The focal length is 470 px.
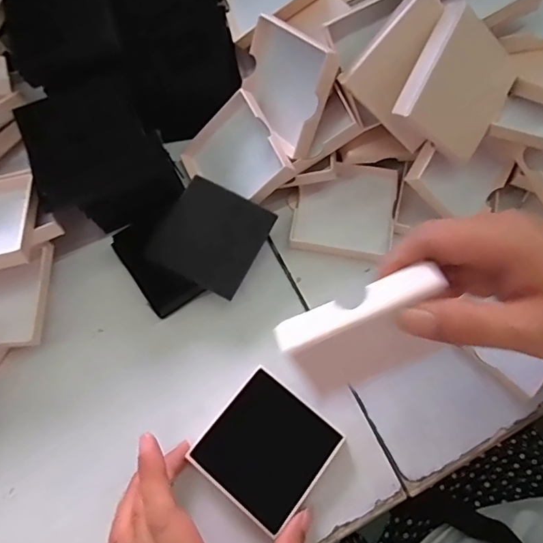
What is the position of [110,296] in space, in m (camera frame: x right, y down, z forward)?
(-0.119, 0.018, 0.357)

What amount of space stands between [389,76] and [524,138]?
0.112 m

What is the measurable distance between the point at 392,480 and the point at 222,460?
11.3 cm

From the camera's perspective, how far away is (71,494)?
1.025 feet

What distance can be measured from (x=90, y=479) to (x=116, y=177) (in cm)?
20.4

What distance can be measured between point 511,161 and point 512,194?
0.035 meters

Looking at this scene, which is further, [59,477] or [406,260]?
[59,477]

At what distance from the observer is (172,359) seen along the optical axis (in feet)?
1.127

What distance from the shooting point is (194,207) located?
1.113 ft

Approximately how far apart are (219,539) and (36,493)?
0.398 feet

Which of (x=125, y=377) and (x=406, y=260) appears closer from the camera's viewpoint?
(x=406, y=260)

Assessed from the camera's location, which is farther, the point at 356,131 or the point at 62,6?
the point at 62,6

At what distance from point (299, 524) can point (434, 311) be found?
0.558ft

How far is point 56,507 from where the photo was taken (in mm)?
311

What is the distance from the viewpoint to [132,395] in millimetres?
334

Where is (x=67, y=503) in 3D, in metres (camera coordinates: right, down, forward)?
(-0.129, 0.147, 0.311)

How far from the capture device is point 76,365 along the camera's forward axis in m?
0.339

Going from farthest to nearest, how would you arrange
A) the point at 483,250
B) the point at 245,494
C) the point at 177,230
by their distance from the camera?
the point at 177,230
the point at 245,494
the point at 483,250

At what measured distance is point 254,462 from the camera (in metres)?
0.310

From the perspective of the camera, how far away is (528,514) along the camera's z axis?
385 mm

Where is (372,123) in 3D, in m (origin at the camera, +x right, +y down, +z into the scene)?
(0.075, -0.110, 0.336)

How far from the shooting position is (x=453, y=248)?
8.15 inches

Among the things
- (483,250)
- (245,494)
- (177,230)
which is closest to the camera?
(483,250)
